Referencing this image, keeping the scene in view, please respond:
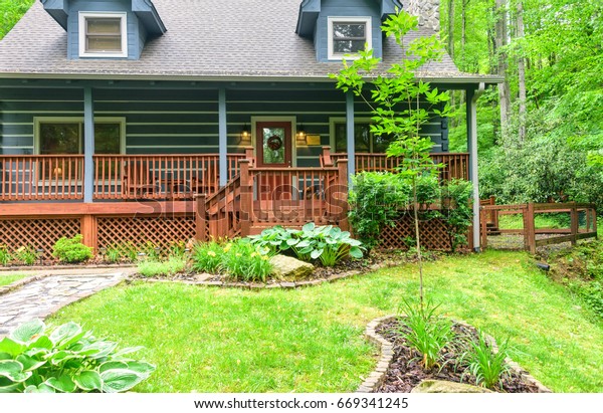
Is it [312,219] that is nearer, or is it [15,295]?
[15,295]

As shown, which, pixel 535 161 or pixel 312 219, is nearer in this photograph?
pixel 312 219

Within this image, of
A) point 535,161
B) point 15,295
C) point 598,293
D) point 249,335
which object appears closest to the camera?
point 249,335

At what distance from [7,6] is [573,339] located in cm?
2052

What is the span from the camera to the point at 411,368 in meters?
3.23

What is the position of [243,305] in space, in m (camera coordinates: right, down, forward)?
(-0.65, 1.12, 4.58)

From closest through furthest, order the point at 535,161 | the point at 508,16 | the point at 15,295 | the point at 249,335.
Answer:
the point at 249,335 < the point at 15,295 < the point at 535,161 < the point at 508,16

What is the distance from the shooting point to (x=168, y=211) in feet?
28.0

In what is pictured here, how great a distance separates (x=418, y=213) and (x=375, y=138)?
3501 millimetres

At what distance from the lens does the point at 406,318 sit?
4.10 m

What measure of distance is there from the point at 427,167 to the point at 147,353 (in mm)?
2947

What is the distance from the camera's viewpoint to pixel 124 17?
9.81 meters

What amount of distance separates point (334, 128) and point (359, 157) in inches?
82.4

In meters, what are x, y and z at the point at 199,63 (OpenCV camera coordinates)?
(-2.46, -3.44, 9.77)

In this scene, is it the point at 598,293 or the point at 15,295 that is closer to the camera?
the point at 15,295

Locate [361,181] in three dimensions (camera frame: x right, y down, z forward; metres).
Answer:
(1.08, -0.46, 7.35)

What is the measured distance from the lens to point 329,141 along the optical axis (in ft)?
35.6

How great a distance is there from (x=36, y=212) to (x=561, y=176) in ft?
44.3

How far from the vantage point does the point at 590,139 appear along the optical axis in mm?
10828

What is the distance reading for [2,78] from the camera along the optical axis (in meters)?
8.36

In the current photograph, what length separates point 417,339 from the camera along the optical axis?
11.0ft

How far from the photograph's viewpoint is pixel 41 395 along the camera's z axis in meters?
2.44

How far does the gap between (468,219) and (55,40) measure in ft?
35.5
